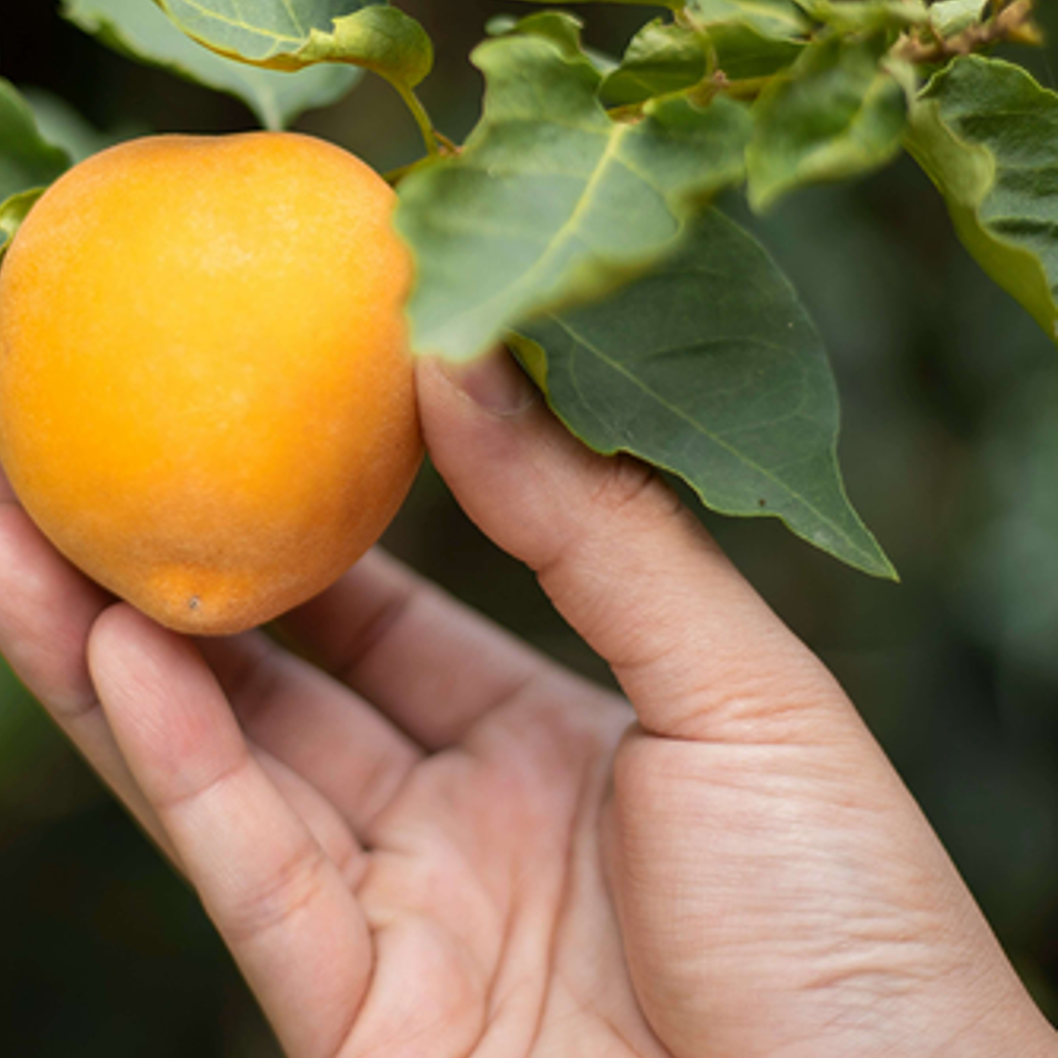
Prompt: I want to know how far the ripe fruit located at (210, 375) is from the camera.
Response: Maybe 253 mm.

